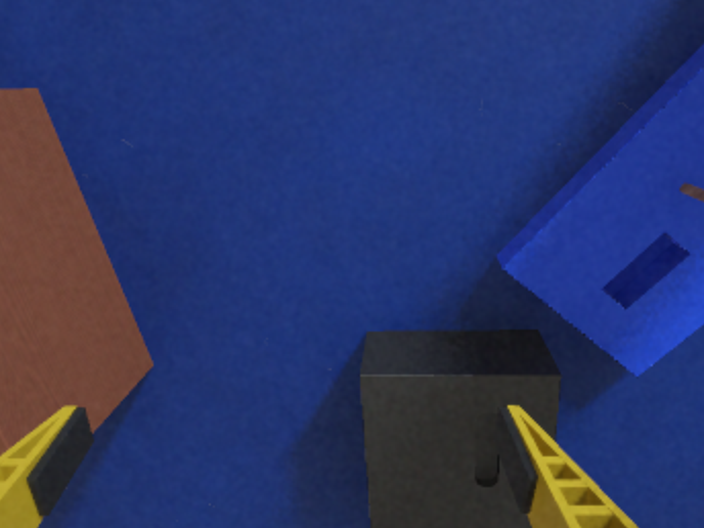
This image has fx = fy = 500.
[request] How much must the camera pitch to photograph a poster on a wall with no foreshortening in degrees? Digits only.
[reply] 69
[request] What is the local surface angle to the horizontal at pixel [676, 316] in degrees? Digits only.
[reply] 0
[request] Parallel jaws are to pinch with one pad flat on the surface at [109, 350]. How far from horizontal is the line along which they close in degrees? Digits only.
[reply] 0
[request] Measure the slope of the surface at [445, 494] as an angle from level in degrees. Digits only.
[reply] 0
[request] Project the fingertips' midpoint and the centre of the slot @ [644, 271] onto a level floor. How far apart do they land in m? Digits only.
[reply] 0.12
